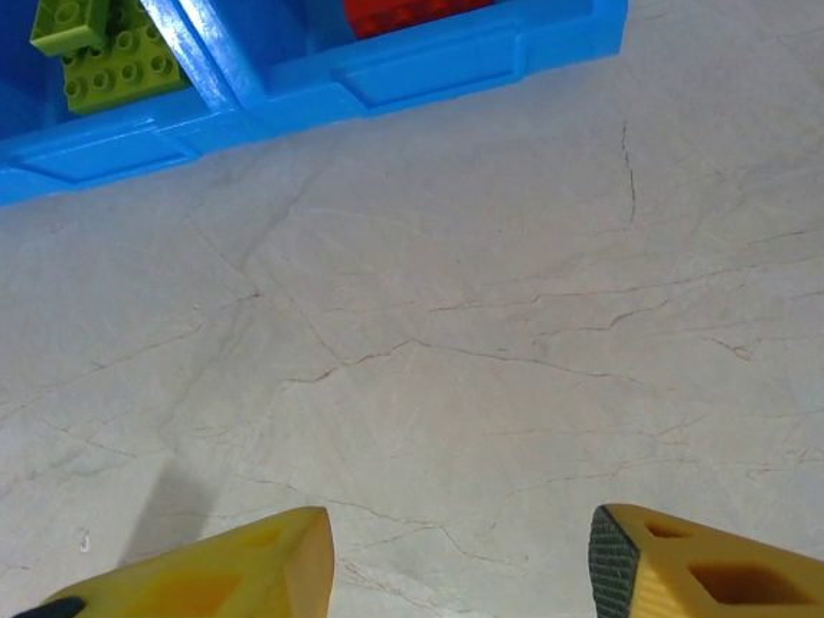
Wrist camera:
Is it wrong to say that the green lego at (71, 19) sits left of the red lego at (381, 3) from the camera's point of view?
Answer:
no
Seen from the camera, does reaching the red lego at (381, 3) from its left put the hand between the green lego at (71, 19) and the red lego at (381, 3)?
Answer:
yes
